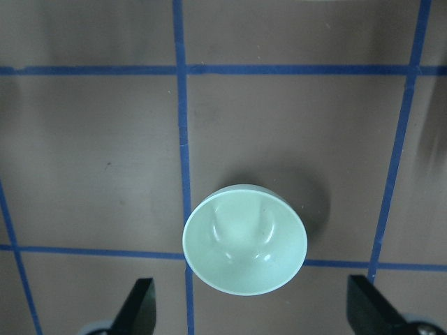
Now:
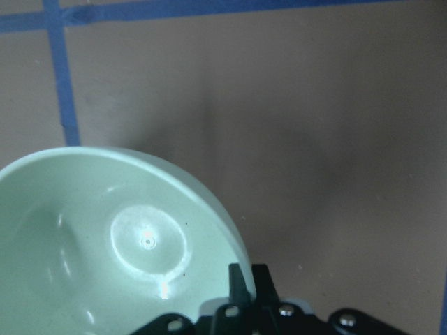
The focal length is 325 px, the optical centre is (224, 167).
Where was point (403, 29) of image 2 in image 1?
[368, 89]
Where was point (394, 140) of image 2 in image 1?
[359, 145]
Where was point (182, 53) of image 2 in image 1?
[251, 93]
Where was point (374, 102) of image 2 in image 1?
[350, 125]
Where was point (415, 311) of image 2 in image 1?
[363, 234]
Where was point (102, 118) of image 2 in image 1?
[202, 124]
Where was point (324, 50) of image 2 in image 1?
[327, 97]
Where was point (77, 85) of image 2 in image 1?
[190, 106]
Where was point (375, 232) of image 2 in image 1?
[345, 191]
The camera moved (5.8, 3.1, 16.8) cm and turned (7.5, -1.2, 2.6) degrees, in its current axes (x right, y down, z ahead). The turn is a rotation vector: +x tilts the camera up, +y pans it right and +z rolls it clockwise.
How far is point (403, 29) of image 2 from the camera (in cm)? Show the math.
Same point in image 1: (368, 89)
Lens distortion: small
Corrected for the turn = (368, 89) rotated by (-7.5, 1.2, -2.6) degrees = (370, 126)
Disparity in y = 126 - 29 = 97 px
Pixels from centre = 126 - 167 = -41 px
Depth = (focal length · move down - pixels from centre · move ahead) / disparity = (325 · 3.1 - (-41) · 16.8) / 97 = (1007.5 - (-688.8)) / 97 = 1696.3 / 97 = 17.5 cm
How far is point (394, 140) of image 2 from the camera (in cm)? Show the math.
Same point in image 1: (359, 145)
Lens distortion: small
Corrected for the turn = (359, 145) rotated by (-7.5, 1.2, -2.6) degrees = (367, 181)
Disparity in y = 181 - 140 = 41 px
Pixels from centre = 181 - 167 = 14 px
Depth = (focal length · move down - pixels from centre · move ahead) / disparity = (325 · 3.1 - 14 · 16.8) / 41 = (1007.5 - 235.2) / 41 = 772.3 / 41 = 18.8 cm
